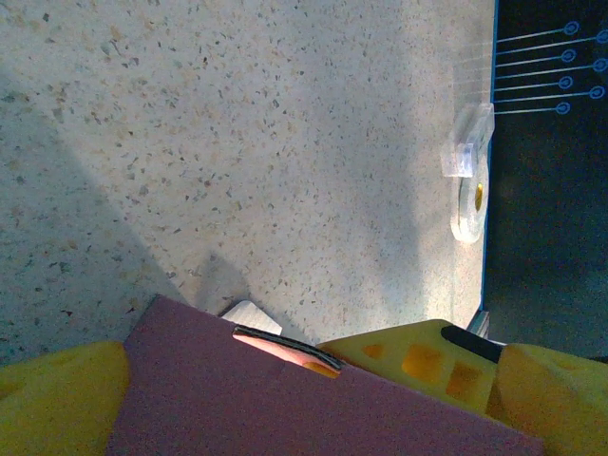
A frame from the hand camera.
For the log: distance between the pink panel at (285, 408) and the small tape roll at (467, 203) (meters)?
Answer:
0.443m
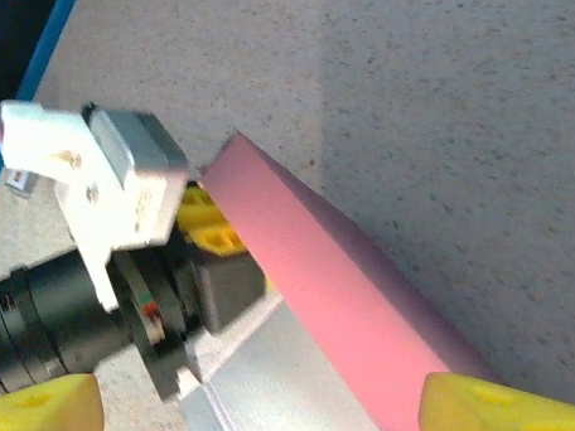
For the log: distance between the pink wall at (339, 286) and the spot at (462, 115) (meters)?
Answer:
0.174m
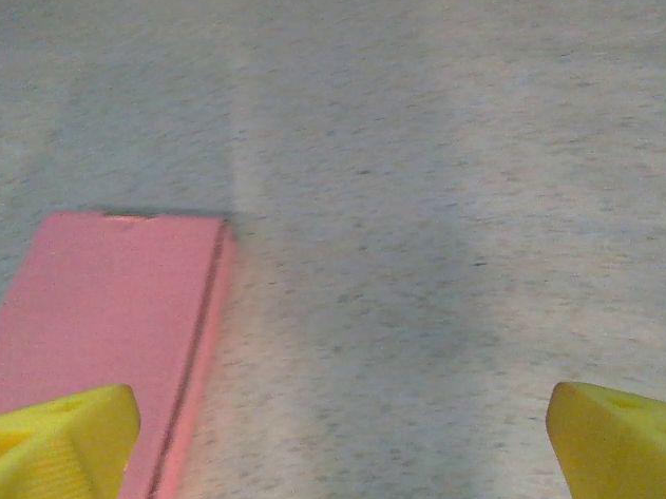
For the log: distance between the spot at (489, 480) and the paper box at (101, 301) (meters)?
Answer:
0.236m
